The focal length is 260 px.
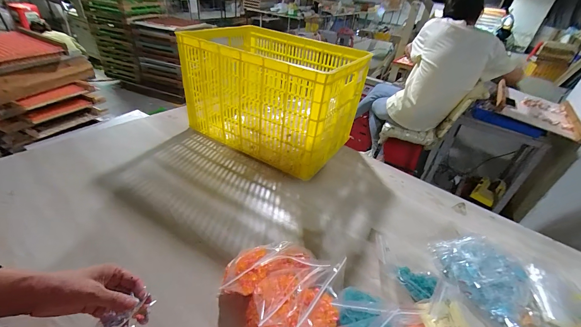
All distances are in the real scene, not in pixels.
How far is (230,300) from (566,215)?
169.4 cm

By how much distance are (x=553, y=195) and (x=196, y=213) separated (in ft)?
5.610

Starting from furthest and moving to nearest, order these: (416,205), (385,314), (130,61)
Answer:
(130,61), (416,205), (385,314)

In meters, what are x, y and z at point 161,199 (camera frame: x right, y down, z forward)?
(-0.394, 0.111, 0.781)

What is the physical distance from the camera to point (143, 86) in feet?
7.264

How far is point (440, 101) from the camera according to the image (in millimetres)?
1314

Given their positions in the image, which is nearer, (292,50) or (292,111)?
(292,111)

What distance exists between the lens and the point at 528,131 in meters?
1.380

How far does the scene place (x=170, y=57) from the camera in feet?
6.652

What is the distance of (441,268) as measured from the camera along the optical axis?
684 millimetres

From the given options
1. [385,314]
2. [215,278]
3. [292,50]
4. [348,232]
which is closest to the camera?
[385,314]

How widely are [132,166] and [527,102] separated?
2.072m

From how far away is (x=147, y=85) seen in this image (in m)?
2.190

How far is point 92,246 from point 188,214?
0.226 m

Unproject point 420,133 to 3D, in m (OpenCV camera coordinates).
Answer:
(0.710, -0.164, 1.395)

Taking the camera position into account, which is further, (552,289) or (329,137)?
(329,137)

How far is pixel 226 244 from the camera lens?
2.245 ft

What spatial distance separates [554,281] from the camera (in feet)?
2.120

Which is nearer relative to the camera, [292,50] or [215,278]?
[215,278]

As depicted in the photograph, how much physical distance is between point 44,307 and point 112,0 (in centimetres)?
222.3

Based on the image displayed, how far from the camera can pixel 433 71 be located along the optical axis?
1.231 m

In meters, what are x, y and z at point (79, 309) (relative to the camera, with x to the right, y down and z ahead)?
(-0.272, 0.188, 0.330)

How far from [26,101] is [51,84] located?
0.440 ft
